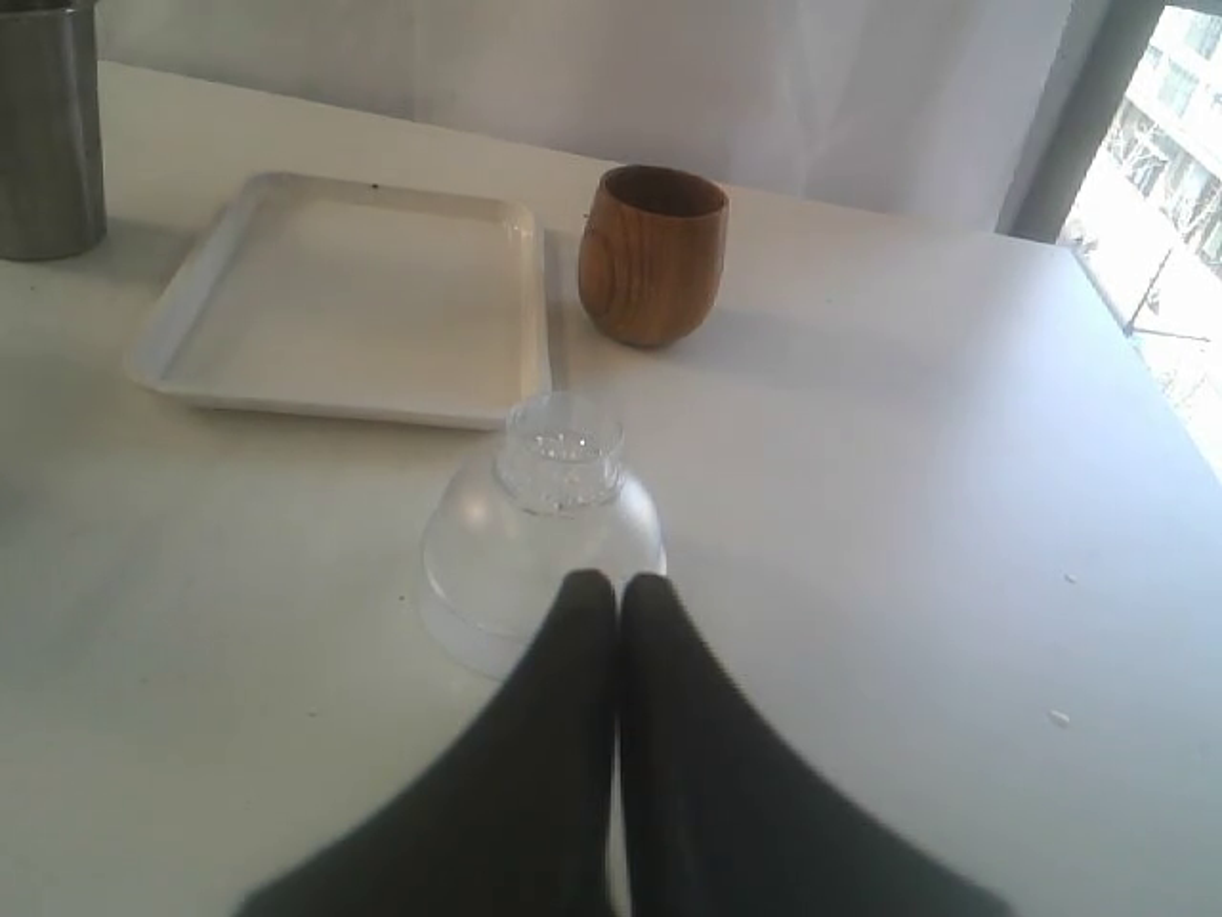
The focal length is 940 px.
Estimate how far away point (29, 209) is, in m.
0.463
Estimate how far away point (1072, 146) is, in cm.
108.2
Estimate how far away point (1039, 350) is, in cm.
56.8
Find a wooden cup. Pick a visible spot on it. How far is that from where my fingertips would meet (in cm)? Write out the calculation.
Where the fingertips would meet: at (621, 680), depth ≈ 12.0 cm
Wooden cup: at (655, 253), depth ≈ 46.3 cm
Ahead = object depth − fingertip depth = 46.3 − 12.0 = 34.3 cm
Right of the fingertips ≈ 2.2 cm
Down from the fingertips ≈ -11.4 cm
Total distance = √(ahead² + right² + down²) = √(34.3² + 2.2² + (-11.4)²) = 36.2 cm
